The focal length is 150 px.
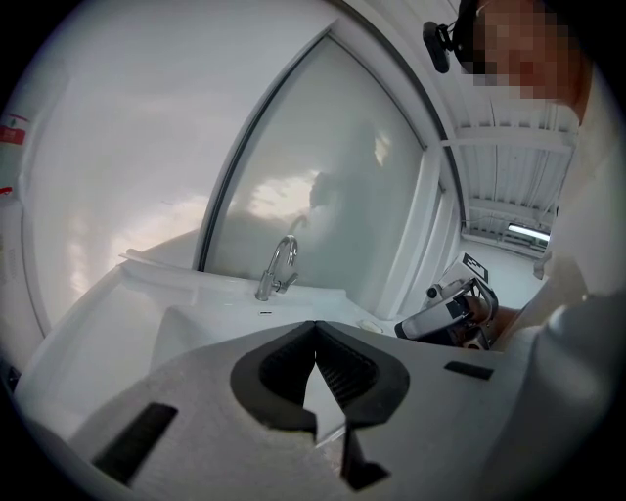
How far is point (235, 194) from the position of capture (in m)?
0.559

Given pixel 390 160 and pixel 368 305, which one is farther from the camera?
pixel 368 305

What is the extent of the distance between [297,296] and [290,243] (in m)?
0.332

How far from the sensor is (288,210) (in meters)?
0.702

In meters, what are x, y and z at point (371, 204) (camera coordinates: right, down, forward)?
(0.423, -0.339, 1.017)

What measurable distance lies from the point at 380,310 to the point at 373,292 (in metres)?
0.295

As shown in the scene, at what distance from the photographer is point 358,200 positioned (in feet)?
3.080

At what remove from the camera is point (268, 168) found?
1.975 ft

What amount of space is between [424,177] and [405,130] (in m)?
0.554

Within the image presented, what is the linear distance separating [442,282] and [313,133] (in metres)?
0.846

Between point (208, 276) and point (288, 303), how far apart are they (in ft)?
1.027

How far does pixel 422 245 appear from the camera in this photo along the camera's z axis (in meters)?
1.372

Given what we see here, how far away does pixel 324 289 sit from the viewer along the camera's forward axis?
2.587ft

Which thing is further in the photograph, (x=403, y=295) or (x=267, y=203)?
(x=403, y=295)

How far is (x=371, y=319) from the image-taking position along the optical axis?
2.244ft

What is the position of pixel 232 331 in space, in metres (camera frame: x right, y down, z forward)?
(-0.266, 0.266, 0.412)

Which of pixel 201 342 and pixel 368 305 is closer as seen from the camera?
pixel 201 342

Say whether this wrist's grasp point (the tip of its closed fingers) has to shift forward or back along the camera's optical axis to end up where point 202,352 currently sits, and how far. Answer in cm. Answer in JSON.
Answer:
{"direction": "back", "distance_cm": 5.3}

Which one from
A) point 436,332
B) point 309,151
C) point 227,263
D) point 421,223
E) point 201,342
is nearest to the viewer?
point 436,332

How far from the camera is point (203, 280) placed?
42.7cm

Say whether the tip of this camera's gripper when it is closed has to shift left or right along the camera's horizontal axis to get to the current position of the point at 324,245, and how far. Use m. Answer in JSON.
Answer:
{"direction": "right", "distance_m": 0.055}

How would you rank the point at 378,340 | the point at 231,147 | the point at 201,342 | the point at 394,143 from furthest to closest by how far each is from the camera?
the point at 394,143 → the point at 231,147 → the point at 201,342 → the point at 378,340

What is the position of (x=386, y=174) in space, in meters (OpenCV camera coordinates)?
(0.594, -0.614, 1.050)

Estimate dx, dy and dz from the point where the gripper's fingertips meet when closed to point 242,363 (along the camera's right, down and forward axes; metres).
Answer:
(-0.041, -0.001, -0.056)

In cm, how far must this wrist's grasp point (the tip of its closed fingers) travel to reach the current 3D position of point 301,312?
50.5

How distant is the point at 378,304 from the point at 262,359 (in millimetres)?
1664

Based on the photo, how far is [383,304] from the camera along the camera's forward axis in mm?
1422
